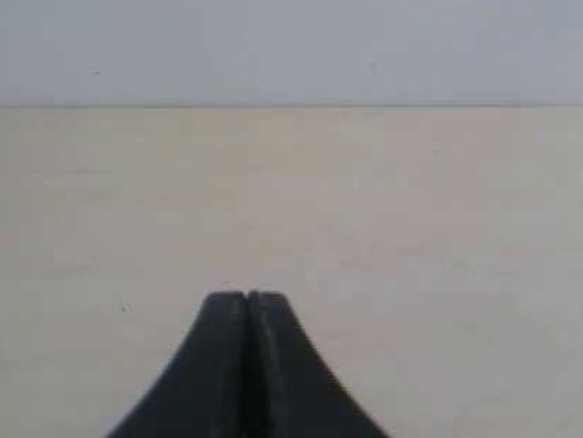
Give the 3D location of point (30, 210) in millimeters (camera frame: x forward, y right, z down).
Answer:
(502, -190, -6)

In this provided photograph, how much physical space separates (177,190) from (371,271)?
161 mm

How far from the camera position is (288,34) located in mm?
606

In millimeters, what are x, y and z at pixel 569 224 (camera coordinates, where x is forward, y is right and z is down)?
(562, 213, 3)

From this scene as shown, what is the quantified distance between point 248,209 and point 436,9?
25.4 centimetres

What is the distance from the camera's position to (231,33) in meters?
0.595

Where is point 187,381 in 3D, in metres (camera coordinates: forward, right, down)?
(0.087, -0.013, 0.020)

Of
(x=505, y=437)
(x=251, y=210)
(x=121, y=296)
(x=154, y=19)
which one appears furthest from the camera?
(x=154, y=19)

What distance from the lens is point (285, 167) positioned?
579 millimetres

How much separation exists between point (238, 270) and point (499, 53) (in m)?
0.347

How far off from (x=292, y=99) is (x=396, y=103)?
0.103 m

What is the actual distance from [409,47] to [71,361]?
405 millimetres

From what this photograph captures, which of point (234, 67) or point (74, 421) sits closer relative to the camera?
point (74, 421)

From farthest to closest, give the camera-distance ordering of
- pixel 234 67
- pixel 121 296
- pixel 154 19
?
pixel 234 67 → pixel 154 19 → pixel 121 296

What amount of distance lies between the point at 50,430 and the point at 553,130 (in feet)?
1.690

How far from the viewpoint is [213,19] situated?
584mm

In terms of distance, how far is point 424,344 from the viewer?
450 mm

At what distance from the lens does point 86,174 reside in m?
0.540

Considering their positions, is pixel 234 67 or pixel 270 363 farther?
pixel 234 67

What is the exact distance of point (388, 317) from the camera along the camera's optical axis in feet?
1.522

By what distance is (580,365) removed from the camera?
45.3 cm

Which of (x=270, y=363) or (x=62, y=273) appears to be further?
(x=62, y=273)

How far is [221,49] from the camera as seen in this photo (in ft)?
1.981
